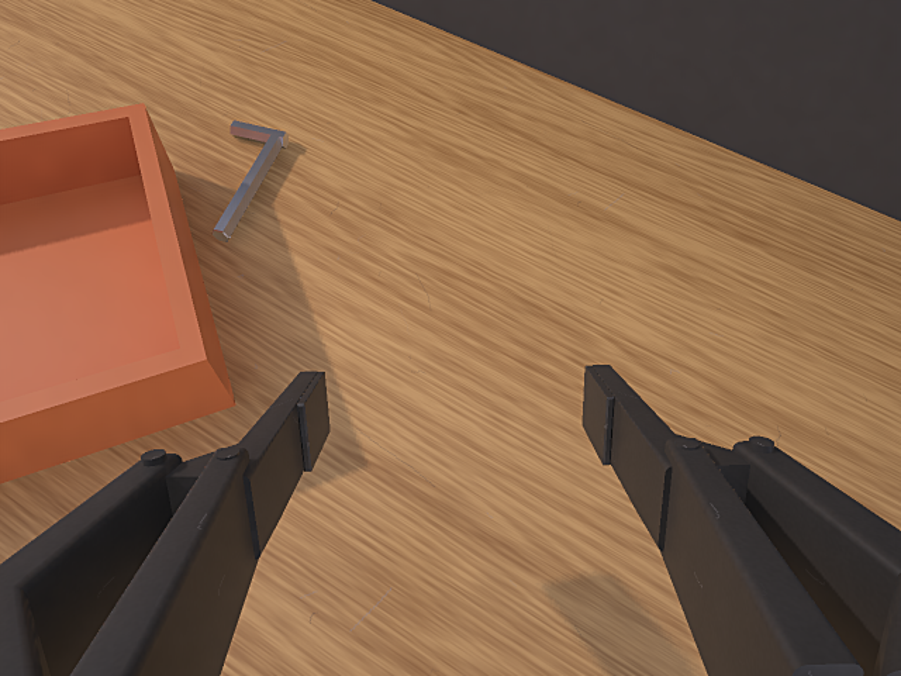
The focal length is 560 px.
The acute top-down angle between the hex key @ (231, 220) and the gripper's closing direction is 76 deg.
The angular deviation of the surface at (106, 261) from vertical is 90 deg.
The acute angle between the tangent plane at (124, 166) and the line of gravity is 0 deg.
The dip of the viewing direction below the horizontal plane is 59 deg.
